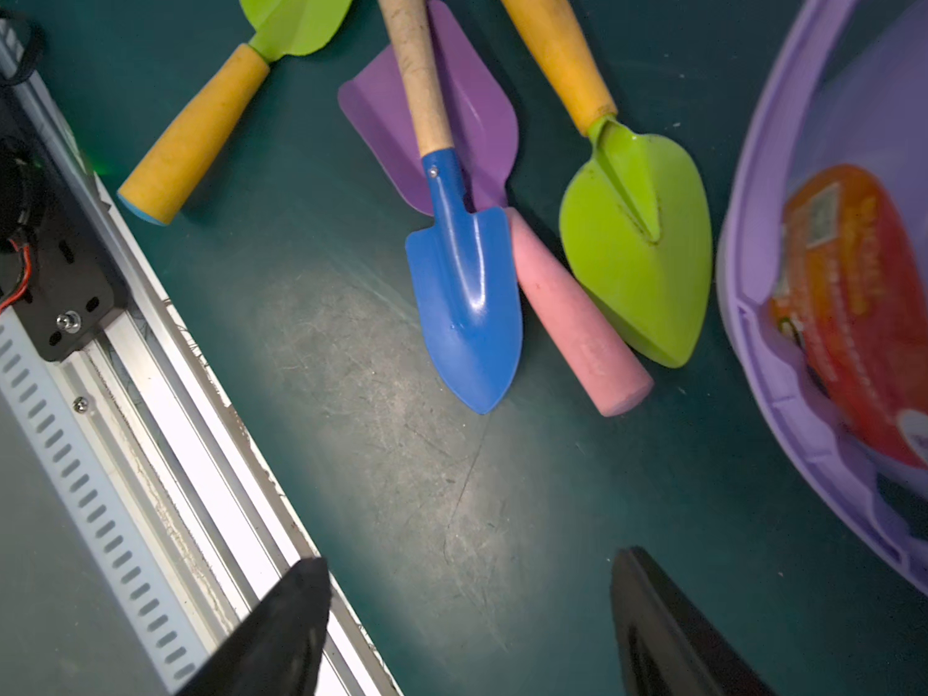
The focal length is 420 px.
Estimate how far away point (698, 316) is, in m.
0.20
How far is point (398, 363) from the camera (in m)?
0.23
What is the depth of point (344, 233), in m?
0.23
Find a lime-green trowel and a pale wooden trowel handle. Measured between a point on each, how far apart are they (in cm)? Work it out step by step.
Lime-green trowel: pixel (637, 243), depth ~ 19.1 cm
Pale wooden trowel handle: pixel (423, 99), depth ~ 20.1 cm
Gap in the image plane ~ 12.0 cm
Depth gap = 20.1 - 19.1 = 1.0 cm
Total distance = sqrt(gap in the image plane**2 + depth gap**2) = sqrt(12.0**2 + 1.0**2) = 12.0 cm
